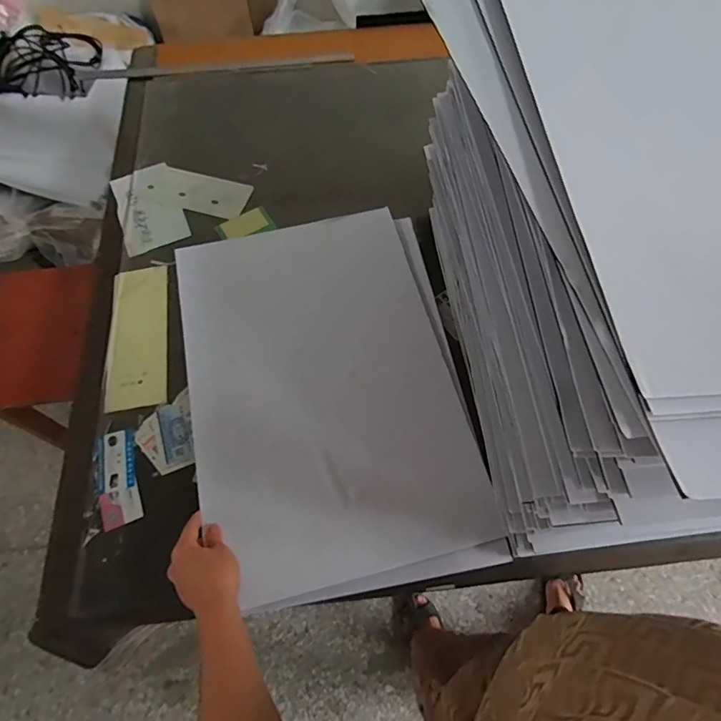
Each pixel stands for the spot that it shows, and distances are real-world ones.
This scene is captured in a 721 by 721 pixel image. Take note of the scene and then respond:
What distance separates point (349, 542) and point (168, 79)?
1019mm

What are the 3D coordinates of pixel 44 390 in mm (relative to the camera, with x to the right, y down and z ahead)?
(-740, 70, 1086)

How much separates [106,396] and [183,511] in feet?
0.757

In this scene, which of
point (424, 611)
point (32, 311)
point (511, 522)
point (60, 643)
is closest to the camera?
point (511, 522)

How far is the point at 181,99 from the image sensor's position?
3.374 ft

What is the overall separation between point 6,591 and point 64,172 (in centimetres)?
129.8

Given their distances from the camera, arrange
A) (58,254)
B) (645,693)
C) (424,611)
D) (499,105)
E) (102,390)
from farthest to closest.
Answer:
1. (58,254)
2. (424,611)
3. (102,390)
4. (499,105)
5. (645,693)

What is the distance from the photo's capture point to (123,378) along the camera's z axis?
75.3cm

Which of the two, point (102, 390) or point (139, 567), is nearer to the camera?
point (139, 567)

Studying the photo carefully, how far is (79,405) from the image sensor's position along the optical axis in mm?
730

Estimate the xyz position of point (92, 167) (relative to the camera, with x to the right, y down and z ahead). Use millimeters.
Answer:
(-857, -617, 1483)

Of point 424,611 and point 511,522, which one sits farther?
point 424,611

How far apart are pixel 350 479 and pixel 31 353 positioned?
88.5 centimetres

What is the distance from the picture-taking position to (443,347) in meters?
0.739

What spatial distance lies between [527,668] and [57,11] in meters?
2.241

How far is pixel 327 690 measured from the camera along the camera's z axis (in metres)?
1.199

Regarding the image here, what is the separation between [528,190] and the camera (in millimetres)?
389

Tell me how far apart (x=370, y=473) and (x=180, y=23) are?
6.158ft

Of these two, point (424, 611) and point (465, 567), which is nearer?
point (465, 567)

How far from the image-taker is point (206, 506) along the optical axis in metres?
0.607

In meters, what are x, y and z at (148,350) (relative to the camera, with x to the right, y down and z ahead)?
(-0.355, -0.016, 0.775)

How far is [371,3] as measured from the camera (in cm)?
125.1

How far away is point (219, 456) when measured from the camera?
0.613 meters
